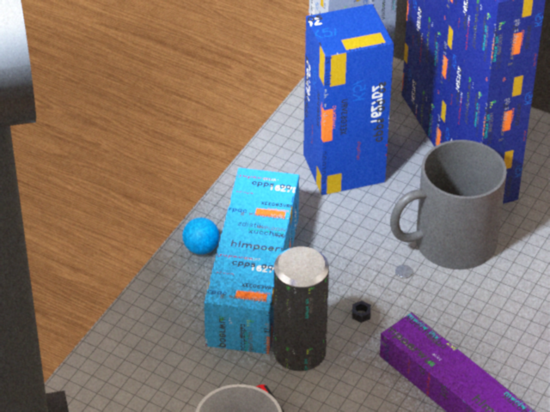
How far away from the viewer does the ball at column 200, row 235 sit?
Options: 6.4 feet | 12.0 feet | 1.8 feet | 3.4 feet

6.4 feet

I need to know if the can at column 300, row 308 is closer than 3 feet to the camera.
Options: No | Yes

No

The point at column 518, row 178 vs the point at column 206, row 170: is the first one nearer the camera?
Options: No | Yes

Yes

Is the box at column 250, row 260 more in the foreground than the point at column 228, row 34?
Options: No | Yes

Yes

Next: the point at column 534, row 92 or the point at column 473, row 287, which is closer to the camera?
Options: the point at column 473, row 287 | the point at column 534, row 92

the point at column 473, row 287

